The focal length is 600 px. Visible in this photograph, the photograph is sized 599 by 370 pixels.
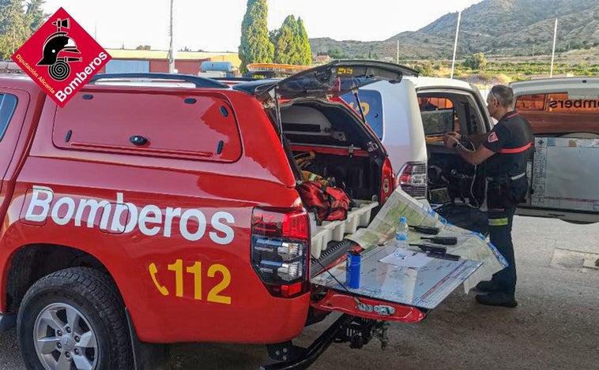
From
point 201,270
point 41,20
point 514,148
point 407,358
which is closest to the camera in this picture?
point 201,270

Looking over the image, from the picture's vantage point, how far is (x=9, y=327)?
3693 mm

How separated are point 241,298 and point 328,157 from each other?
6.72ft

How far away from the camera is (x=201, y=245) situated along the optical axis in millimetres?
2951

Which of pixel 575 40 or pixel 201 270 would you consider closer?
pixel 201 270

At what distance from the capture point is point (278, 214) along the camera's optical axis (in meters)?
2.90

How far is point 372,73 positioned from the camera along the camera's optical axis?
3.98m

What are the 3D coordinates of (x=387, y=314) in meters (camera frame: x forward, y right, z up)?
(2.94, 0.43, -0.63)

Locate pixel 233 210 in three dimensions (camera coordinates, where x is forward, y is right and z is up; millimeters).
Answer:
(2941, -323, -124)

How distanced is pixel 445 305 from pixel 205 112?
3.23m

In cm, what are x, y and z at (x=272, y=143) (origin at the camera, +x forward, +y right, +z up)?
(303, -14, 21)

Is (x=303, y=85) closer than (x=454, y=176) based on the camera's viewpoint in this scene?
Yes

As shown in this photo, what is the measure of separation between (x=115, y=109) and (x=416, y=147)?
288 centimetres

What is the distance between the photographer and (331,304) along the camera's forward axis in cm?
306

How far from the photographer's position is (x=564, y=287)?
580cm

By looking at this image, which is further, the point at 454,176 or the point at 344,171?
the point at 454,176

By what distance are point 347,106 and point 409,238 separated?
42.1 inches

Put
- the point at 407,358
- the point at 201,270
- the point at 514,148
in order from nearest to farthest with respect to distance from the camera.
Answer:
the point at 201,270 < the point at 407,358 < the point at 514,148

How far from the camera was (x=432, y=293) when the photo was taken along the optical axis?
3.11m

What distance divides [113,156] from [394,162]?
9.04ft

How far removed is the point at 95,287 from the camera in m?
3.26

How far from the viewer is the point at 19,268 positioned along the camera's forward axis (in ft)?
11.8

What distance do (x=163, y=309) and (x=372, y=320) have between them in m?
1.11
